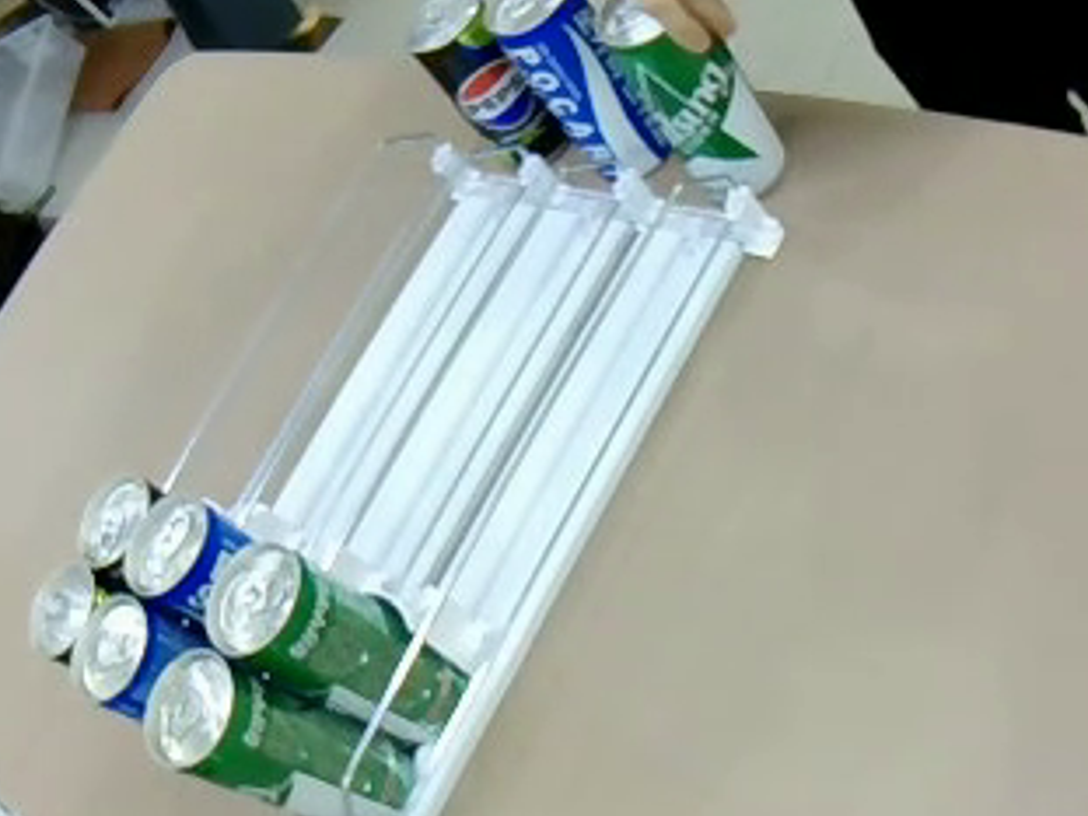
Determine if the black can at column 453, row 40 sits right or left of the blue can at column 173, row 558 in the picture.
Right
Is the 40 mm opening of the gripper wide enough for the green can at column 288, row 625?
No
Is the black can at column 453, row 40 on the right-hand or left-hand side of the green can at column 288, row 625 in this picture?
Right
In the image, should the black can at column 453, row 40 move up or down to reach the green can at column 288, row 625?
Down
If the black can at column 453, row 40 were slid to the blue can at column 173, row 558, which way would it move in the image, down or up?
Down
